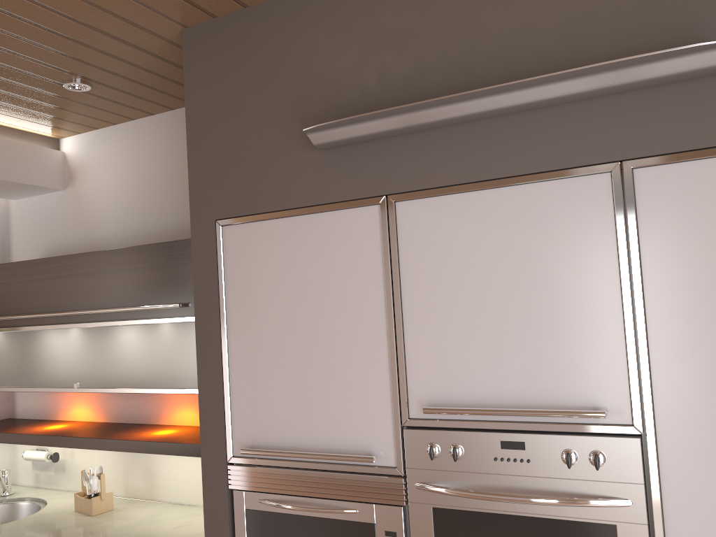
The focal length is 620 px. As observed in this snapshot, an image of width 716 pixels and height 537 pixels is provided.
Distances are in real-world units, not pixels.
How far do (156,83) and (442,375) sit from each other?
67.7 inches

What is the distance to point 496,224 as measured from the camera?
158cm

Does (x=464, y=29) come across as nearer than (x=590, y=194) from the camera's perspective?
No

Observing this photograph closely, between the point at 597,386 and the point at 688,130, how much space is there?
615mm

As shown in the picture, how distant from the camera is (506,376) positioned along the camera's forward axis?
5.11 ft

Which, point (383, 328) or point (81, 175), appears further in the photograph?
point (81, 175)

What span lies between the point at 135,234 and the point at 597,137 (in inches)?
86.8

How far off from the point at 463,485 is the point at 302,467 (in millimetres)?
487

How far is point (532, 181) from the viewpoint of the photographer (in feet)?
5.04

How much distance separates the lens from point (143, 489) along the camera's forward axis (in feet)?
9.48

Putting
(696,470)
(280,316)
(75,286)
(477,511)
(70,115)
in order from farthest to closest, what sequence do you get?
(70,115)
(75,286)
(280,316)
(477,511)
(696,470)

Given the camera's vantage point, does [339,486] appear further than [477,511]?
Yes

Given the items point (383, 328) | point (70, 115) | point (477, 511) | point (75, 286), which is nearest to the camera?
point (477, 511)

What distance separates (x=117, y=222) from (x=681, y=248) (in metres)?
2.50

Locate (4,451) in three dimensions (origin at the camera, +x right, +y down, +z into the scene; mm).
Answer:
(-1881, 973, 3301)

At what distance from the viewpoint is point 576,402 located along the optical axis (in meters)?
1.48

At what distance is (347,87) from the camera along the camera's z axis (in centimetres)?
177

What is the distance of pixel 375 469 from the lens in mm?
1707

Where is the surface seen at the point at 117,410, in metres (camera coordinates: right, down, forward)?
(-1.16, 0.68, 2.98)

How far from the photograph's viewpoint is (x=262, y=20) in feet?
6.27

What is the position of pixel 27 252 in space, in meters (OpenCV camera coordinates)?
(-1.76, -0.09, 3.30)

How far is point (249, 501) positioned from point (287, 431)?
26cm

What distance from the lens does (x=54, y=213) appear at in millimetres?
3215
